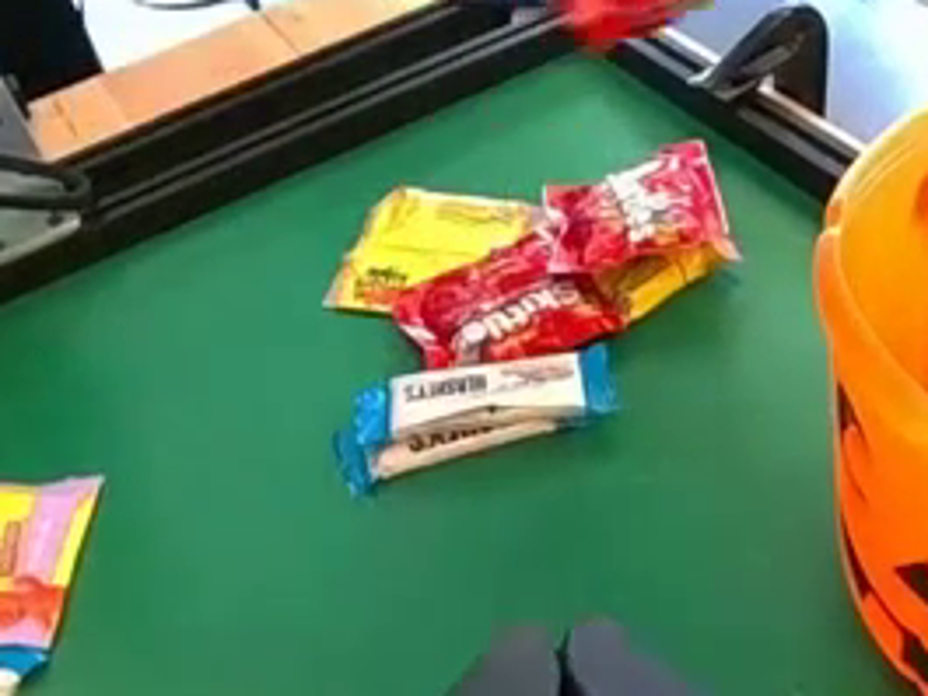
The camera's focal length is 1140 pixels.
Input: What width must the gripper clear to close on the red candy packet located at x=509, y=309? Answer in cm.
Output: around 7.2 cm
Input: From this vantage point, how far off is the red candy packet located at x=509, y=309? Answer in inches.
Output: around 17.9 in
